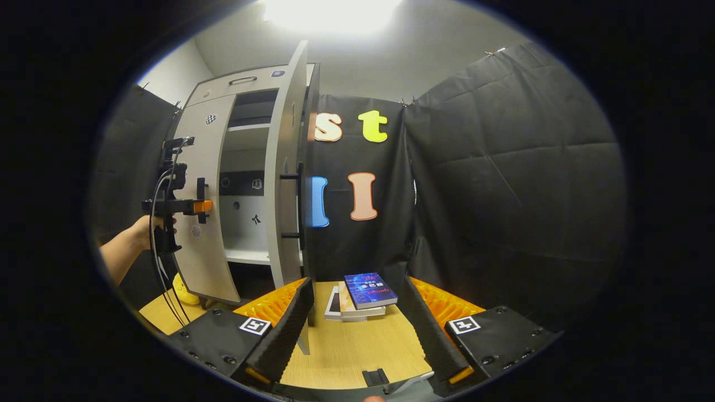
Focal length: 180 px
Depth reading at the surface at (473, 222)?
It's about 60.6 cm away.
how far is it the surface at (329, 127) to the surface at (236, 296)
About 103.8 cm apart.
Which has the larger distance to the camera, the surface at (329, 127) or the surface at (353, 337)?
It's the surface at (329, 127).
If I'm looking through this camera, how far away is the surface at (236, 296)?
The camera is 41.1 cm from the surface at (236, 296).
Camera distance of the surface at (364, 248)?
Somewhere near 102.8 cm.
